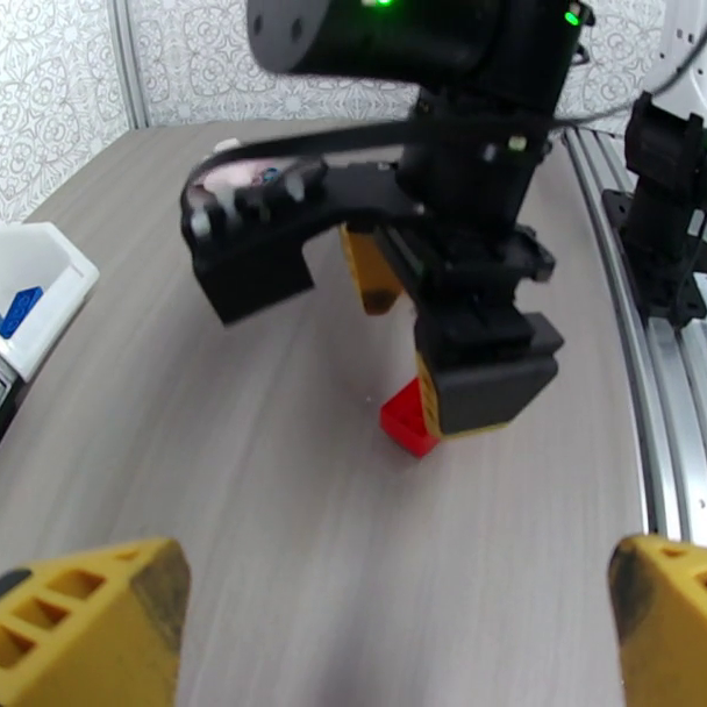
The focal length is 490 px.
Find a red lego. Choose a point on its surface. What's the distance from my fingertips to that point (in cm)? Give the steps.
Where the fingertips would meet: pixel (400, 575), depth ≈ 9.0 cm
Red lego: pixel (400, 415), depth ≈ 26.8 cm
Ahead = object depth - fingertip depth = 26.8 - 9.0 = 17.8 cm
Right of the fingertips ≈ 0.4 cm
Down from the fingertips ≈ -0.5 cm
Straight-line distance = √(ahead² + right² + down²) = √(17.8² + 0.4² + (-0.5)²) = 17.8 cm
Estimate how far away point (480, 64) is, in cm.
14.0
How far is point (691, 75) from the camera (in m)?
0.266
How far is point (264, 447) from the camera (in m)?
0.276
